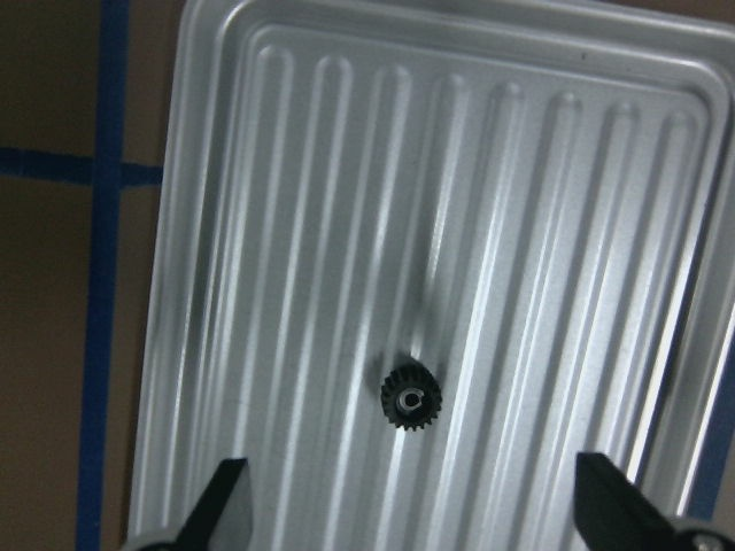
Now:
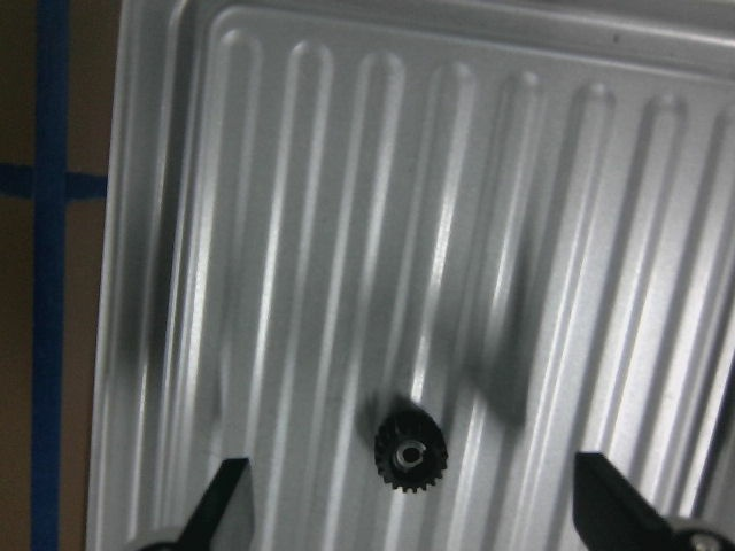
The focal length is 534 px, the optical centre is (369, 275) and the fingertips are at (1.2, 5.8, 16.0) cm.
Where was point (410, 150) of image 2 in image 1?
[414, 147]
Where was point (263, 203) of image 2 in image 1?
[291, 190]
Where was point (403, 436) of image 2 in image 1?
[406, 383]
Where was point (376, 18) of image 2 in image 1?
[388, 37]
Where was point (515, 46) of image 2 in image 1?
[501, 61]
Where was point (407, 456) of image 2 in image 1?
[408, 401]
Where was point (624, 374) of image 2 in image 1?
[587, 333]
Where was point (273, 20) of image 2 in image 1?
[303, 37]
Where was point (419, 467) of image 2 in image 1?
[418, 410]
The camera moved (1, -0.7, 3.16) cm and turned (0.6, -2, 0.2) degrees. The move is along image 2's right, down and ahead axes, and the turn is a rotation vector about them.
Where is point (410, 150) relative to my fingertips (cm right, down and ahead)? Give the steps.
Match in image 1: (414, 147)
Lens distortion: small
Without the rotation = (414, 147) rotated by (-0.6, 2, -0.2) degrees = (432, 152)
Disparity in x = 432 - 410 = 22 px
Pixels from centre = 432 - 369 = 63 px
Depth = (focal length * move right - pixels from centre * move ahead) / disparity = (534 * 1 - 63 * 3.16) / 22 = (534 - 199.08) / 22 = 334.92 / 22 = 15.2 cm
Right of the camera = (x - centre x) * depth / focal length = (410 - 369) * 15.2 / 534 = 1.2 cm
Down from the camera = (y - centre y) * depth / focal length = (150 - 275) * 15.2 / 534 = -3.6 cm
From the fingertips = (right, down, depth) - fingertips = (1.2, -3.6, 15.2) - (1.2, 5.8, 16.0) = (0.0, -9.4, -0.8) cm
Would the fingertips close on that exact spot? no
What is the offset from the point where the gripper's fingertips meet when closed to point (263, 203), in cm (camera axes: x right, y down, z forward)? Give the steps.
Match in image 1: (291, 190)
Lens distortion: small
Without the rotation = (291, 190) rotated by (-0.6, 2, -0.2) degrees = (310, 196)
Disparity in x = 310 - 263 = 47 px
Pixels from centre = 310 - 369 = -59 px
Depth = (focal length * move right - pixels from centre * move ahead) / disparity = (534 * 1 - (-59) * 3.16) / 47 = (534 - (-186.44)) / 47 = 720.44 / 47 = 15.3 cm
Right of the camera = (x - centre x) * depth / focal length = (263 - 369) * 15.3 / 534 = -3.0 cm
Down from the camera = (y - centre y) * depth / focal length = (203 - 275) * 15.3 / 534 = -2.1 cm
From the fingertips = (right, down, depth) - fingertips = (-3.0, -2.1, 15.3) - (1.2, 5.8, 16.0) = (-4.2, -7.9, -0.7) cm
Would the fingertips close on that exact spot? no
